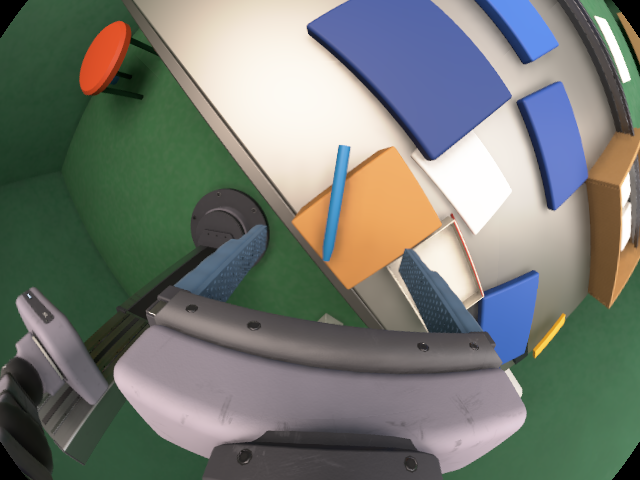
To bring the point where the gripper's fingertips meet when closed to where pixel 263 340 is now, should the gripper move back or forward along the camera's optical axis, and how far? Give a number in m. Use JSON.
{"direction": "back", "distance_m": 0.144}

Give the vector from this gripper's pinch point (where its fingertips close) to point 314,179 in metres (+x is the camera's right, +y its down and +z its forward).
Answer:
(-0.023, -0.116, 0.188)

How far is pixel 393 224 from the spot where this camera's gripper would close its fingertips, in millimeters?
141

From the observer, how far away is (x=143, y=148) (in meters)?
1.064

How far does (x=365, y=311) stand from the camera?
480mm

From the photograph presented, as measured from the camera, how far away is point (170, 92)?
94.8 centimetres

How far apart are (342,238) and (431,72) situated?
1.055 ft

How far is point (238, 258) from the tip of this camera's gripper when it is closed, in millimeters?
94

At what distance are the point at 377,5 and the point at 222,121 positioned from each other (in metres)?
0.369

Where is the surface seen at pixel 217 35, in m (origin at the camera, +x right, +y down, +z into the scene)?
(-0.211, -0.422, 0.300)

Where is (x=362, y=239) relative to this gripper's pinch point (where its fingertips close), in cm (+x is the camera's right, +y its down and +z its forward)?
(4.7, -0.9, 11.4)

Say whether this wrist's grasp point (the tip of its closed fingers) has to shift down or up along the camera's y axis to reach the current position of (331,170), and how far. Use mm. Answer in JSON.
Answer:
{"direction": "up", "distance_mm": 131}

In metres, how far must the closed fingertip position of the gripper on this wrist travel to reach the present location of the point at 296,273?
1.084

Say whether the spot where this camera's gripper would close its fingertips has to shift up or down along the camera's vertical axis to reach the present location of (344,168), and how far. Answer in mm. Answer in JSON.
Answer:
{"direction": "up", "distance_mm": 99}

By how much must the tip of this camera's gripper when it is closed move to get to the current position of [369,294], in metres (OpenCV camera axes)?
(0.091, 0.107, 0.257)

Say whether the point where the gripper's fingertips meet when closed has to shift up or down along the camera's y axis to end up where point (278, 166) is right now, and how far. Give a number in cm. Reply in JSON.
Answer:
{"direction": "up", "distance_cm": 14.0}

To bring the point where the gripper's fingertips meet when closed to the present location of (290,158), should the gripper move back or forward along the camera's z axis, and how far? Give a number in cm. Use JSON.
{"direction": "forward", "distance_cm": 17.8}

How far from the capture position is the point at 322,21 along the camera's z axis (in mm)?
264

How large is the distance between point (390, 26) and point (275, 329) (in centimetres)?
45.9

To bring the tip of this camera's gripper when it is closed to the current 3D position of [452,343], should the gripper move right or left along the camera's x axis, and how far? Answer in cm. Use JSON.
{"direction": "right", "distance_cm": 3.6}
